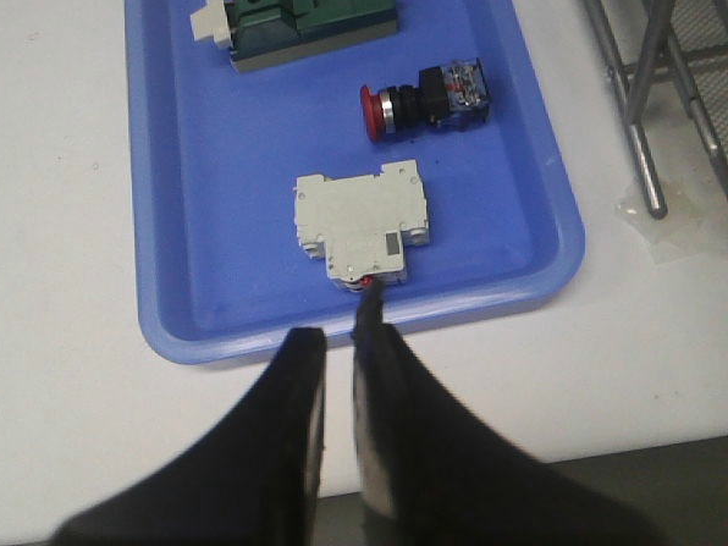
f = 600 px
(1) When a scanner sweeps this picture from top to bottom, does it reach the white block located at (362,222) later than the button located at (425,99)?
1) no
2) yes
Solution: 2) yes
(2) If the gripper swept sideways toward the button located at (425,99), which of its sides, right or left, would the gripper reach first, as seen from the camera?
1) left
2) right
Solution: 1) left
(3) Is the button located at (425,99) in the direction the gripper goes when it moves right in the camera image?
1) no
2) yes
Solution: 2) yes
